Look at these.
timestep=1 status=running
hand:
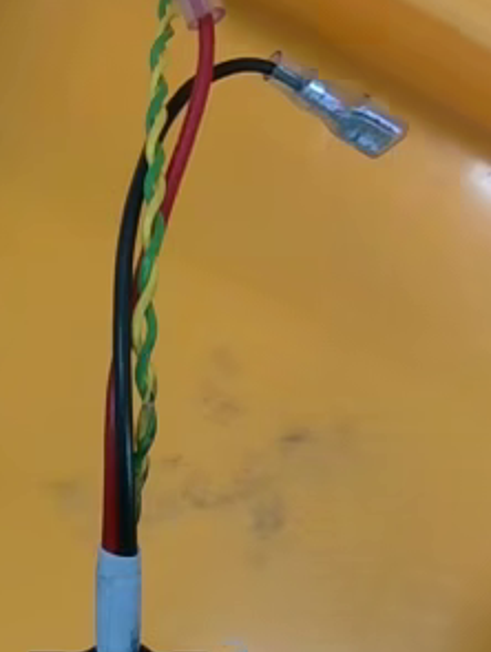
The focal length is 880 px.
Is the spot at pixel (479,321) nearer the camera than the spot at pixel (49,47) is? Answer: No.
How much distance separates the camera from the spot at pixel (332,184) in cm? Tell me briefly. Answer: Maybe 25.7 centimetres.
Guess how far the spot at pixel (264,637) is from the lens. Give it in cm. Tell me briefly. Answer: The camera is 30.0 centimetres from the spot at pixel (264,637).
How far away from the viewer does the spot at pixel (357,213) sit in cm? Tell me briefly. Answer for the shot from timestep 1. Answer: 26.1 centimetres from the camera.
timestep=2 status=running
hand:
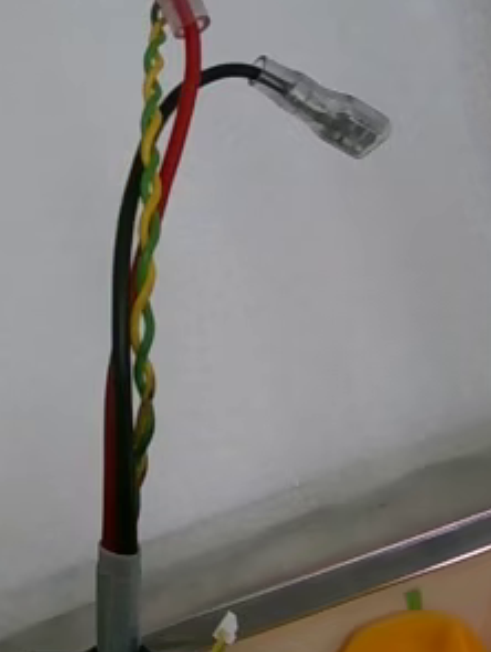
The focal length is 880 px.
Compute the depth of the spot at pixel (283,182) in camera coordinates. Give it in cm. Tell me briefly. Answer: Approximately 25.5 centimetres.
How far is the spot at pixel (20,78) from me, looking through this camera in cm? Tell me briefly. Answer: Approximately 23.6 centimetres.
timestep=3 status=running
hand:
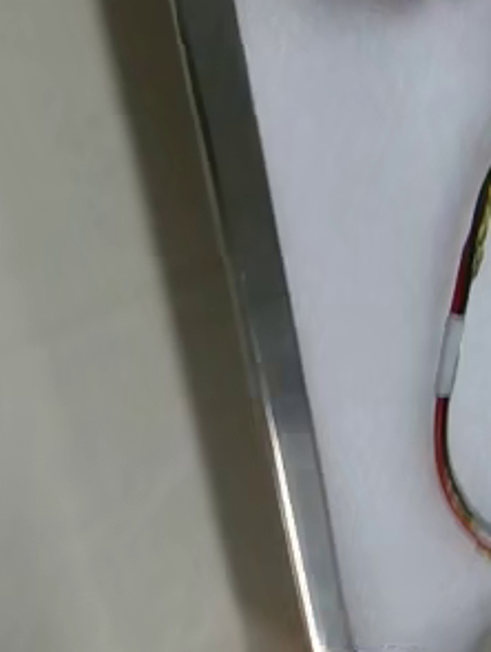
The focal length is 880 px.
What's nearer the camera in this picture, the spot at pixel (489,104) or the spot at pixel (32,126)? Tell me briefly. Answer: Should be the spot at pixel (32,126).
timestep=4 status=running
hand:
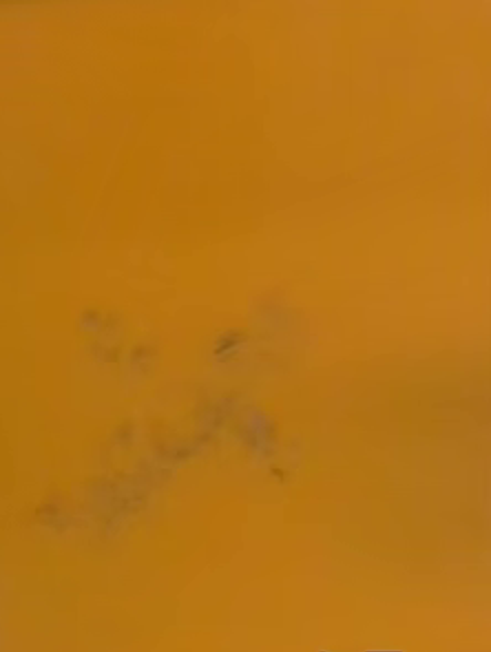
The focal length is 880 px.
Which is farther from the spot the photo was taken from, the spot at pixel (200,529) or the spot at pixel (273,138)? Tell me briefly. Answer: The spot at pixel (200,529) is deeper.
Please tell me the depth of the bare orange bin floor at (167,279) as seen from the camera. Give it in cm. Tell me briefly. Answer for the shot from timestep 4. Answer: I'd estimate 23.4 centimetres.
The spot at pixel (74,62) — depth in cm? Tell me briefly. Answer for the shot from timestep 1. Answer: Close to 23.2 centimetres.
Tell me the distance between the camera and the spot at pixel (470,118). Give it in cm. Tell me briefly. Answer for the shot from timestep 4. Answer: Its depth is about 22.7 centimetres.
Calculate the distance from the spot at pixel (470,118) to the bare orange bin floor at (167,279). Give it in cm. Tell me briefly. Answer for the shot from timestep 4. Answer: Just about 8.8 centimetres.
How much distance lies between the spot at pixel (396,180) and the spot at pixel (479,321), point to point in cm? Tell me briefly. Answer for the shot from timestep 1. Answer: Around 5.2 centimetres, point to point.
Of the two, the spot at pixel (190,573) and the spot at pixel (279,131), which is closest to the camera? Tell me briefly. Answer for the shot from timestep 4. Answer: The spot at pixel (279,131) is the nearer one.
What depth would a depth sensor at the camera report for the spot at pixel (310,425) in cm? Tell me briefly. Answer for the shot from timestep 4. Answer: It's roughly 25.4 centimetres from the lens.
